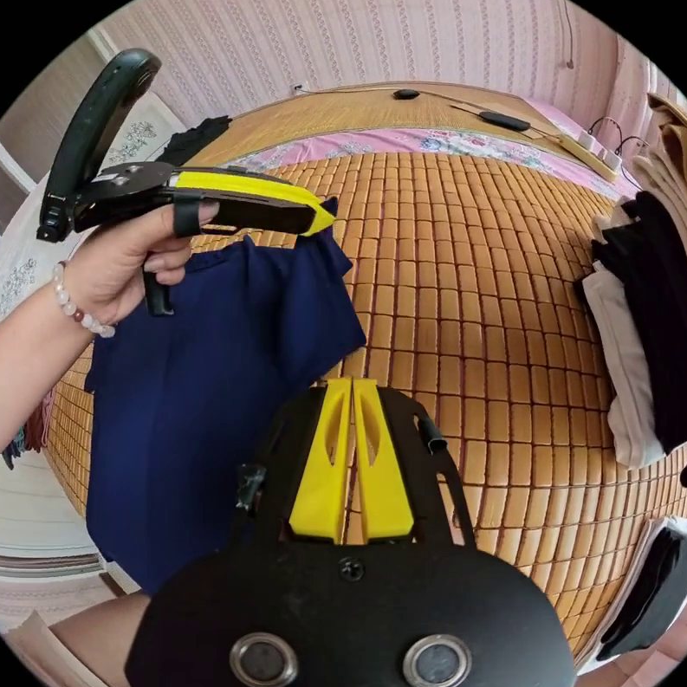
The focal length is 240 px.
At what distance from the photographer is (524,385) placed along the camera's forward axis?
21.9 centimetres

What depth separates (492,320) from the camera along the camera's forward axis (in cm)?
25.9

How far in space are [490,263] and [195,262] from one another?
50.2cm

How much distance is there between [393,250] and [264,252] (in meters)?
0.197

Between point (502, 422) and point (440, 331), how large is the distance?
12.2 cm

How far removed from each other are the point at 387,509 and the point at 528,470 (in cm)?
22.9

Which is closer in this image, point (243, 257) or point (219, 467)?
point (219, 467)

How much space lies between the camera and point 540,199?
0.328 meters

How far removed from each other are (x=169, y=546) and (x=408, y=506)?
0.388 meters

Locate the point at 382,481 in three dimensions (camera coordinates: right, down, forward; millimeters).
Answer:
(12, 41, 65)

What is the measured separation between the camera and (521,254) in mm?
287

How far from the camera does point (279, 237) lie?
40.0cm

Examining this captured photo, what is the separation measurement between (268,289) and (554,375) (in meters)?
0.385

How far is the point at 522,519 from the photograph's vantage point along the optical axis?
0.159 metres

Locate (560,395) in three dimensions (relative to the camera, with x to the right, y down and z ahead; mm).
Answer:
(244, 49, 203)

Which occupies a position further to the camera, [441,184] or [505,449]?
[441,184]

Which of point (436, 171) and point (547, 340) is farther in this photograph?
point (436, 171)

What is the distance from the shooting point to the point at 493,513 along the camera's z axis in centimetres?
17.1

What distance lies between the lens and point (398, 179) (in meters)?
0.413

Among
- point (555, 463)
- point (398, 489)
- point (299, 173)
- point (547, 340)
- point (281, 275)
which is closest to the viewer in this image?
point (398, 489)

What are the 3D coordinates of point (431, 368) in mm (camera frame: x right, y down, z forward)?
(96, 25, 252)

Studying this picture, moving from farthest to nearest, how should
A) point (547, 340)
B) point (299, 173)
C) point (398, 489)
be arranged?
point (299, 173), point (547, 340), point (398, 489)

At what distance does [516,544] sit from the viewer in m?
0.149
